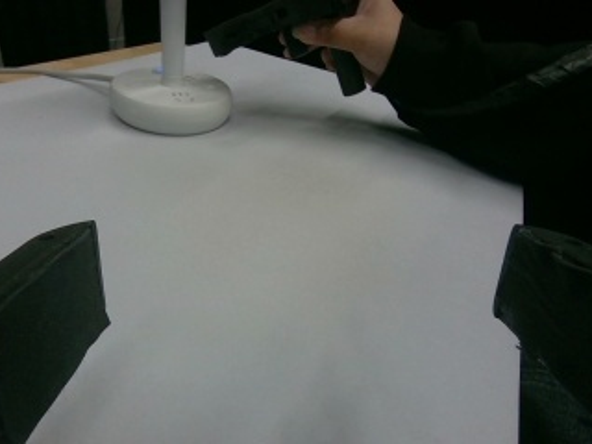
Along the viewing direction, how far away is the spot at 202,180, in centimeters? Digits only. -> 30.7
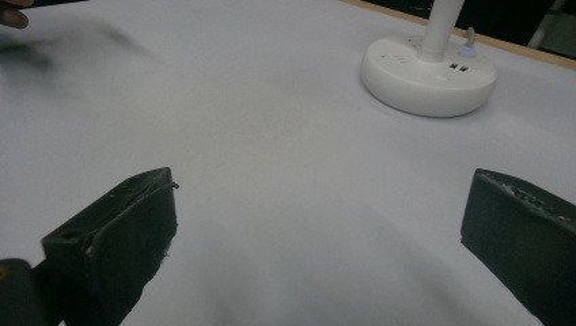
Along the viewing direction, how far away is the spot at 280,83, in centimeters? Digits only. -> 29.1
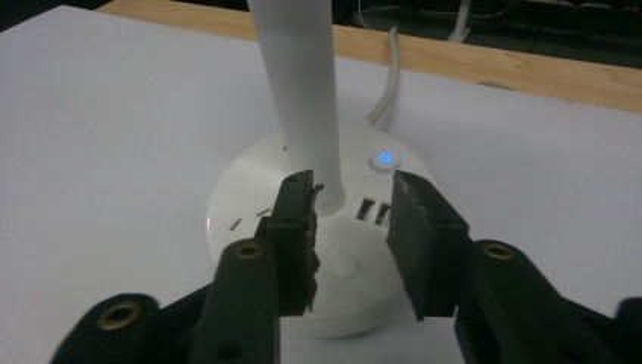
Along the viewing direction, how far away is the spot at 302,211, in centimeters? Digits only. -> 8.0
